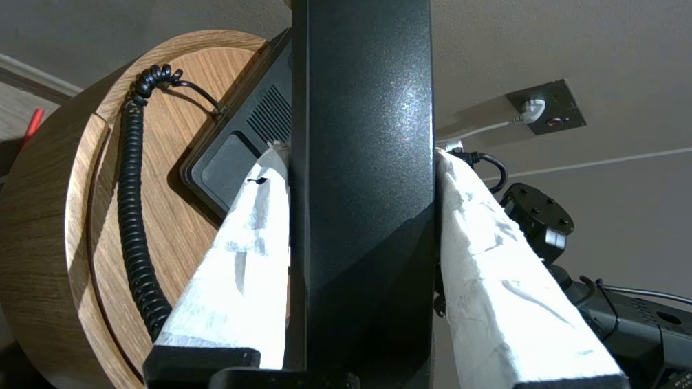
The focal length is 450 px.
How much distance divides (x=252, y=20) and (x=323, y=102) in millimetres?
514

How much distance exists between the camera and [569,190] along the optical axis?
3.105 ft

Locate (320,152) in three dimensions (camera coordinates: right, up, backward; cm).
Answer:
(-0.6, 1.0, -10.4)

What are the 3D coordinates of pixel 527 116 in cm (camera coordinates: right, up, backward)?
(31.6, 13.7, -80.6)

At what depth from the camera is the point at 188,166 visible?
365 mm

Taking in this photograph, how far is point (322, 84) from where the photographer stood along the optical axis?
0.106 metres

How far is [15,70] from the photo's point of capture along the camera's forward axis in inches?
27.40

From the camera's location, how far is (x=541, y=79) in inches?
27.77

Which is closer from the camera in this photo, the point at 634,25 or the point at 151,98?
the point at 151,98

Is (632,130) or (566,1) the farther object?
(632,130)

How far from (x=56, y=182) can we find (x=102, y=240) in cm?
5.3

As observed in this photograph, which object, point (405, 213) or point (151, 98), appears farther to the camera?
point (151, 98)

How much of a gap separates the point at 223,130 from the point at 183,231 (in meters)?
0.093

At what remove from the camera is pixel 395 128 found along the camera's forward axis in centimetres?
10.7

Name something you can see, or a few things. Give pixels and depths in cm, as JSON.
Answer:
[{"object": "handset", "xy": [362, 137], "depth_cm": 10.6}]

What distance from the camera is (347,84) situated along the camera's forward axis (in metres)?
0.106

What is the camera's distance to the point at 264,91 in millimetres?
417

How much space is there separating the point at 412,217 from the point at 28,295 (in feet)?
1.119
